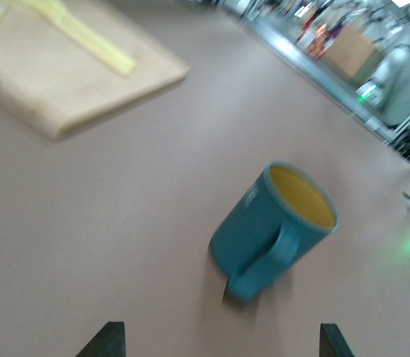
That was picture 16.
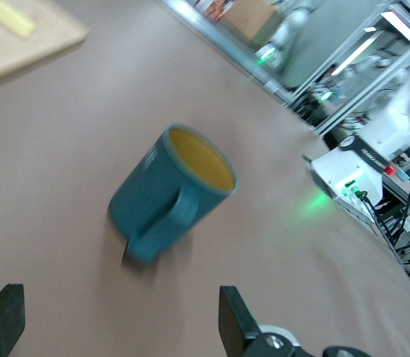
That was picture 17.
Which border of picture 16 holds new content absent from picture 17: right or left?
left
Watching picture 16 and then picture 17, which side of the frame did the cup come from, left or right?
right
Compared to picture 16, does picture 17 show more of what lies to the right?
yes
